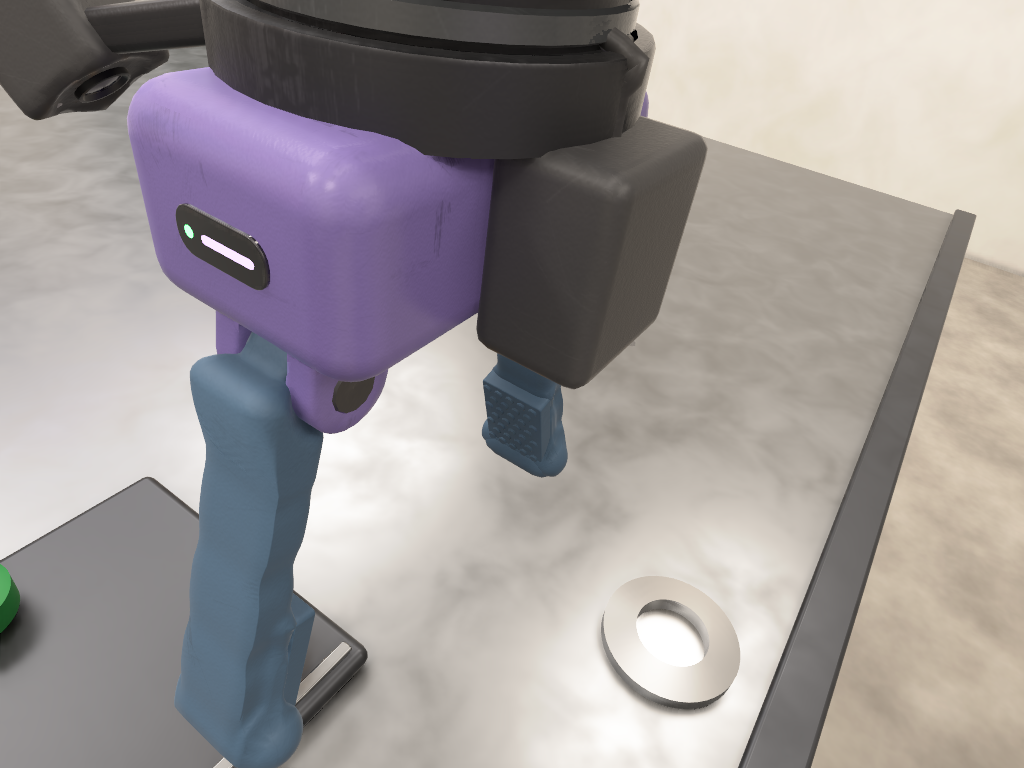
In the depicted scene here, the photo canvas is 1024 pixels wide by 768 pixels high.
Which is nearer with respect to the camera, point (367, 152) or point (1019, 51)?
point (367, 152)

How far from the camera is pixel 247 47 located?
3.33 inches

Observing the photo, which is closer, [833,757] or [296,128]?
[296,128]

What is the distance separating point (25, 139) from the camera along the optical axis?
93.4 cm

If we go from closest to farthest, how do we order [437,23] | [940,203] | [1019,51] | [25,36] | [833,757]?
[437,23], [25,36], [833,757], [1019,51], [940,203]

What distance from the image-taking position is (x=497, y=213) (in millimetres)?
98

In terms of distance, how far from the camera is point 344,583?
0.444 m

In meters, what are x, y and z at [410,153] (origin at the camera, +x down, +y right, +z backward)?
(-0.029, -0.013, -0.084)

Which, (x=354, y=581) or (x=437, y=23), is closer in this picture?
(x=437, y=23)

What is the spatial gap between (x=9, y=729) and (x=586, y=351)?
15.69 inches

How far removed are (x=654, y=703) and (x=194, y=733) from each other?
0.259 metres

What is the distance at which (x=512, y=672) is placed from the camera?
1.344 ft

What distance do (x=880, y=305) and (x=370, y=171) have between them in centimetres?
93.1

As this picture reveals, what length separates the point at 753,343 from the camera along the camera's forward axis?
29.54 inches

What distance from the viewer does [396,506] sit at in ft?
1.643

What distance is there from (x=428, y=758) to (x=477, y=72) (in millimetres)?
376

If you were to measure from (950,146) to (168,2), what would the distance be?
380.8cm

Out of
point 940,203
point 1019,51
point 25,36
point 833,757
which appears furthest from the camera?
point 940,203

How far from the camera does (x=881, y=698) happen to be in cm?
136.1

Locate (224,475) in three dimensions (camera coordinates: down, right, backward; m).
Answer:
(0.016, -0.051, -0.117)

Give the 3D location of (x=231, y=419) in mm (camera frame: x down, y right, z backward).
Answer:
(5, -43, -103)

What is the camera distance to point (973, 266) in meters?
3.203

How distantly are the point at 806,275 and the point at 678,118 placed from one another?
10.511 feet
